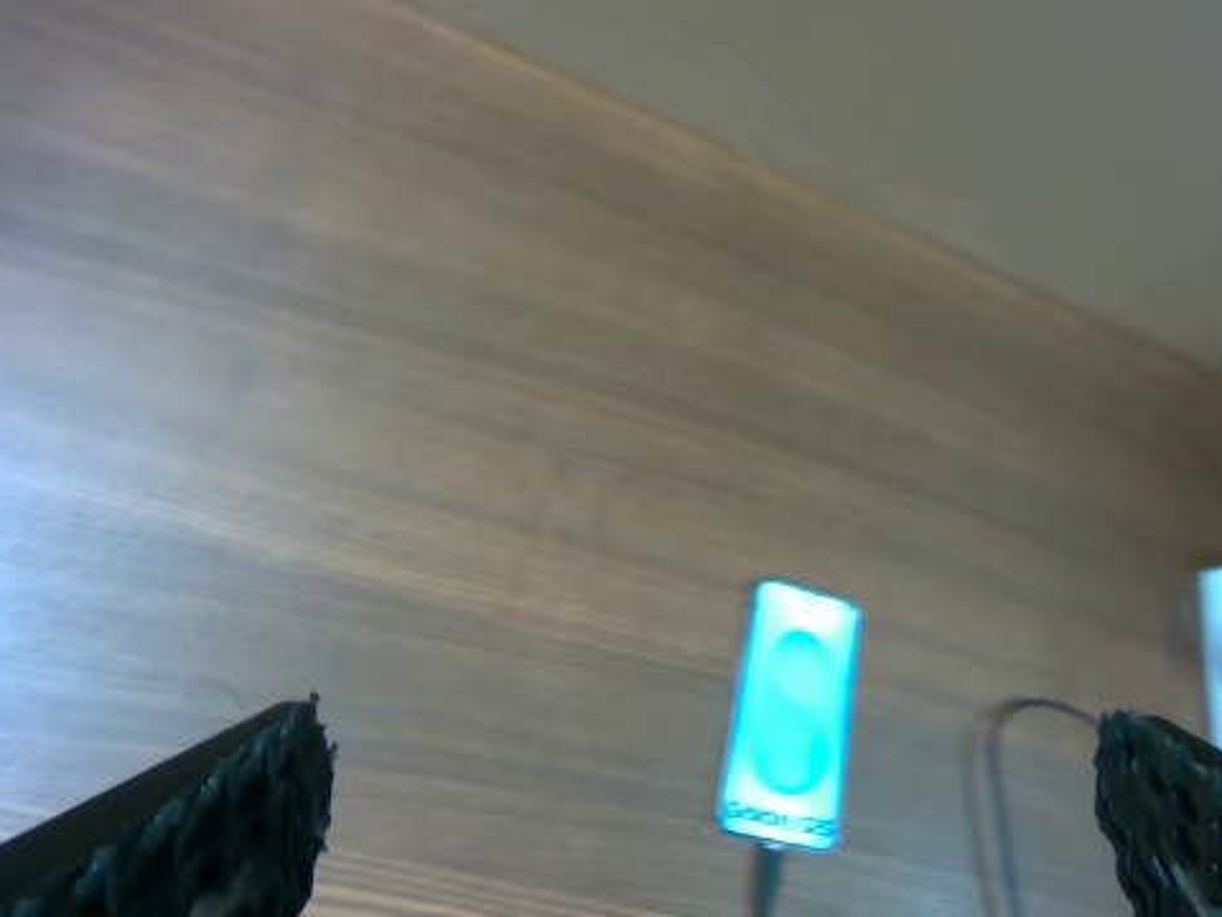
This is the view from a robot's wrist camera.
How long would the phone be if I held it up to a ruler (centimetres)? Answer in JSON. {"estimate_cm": 14.7}
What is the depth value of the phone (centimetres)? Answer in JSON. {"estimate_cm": 46.4}
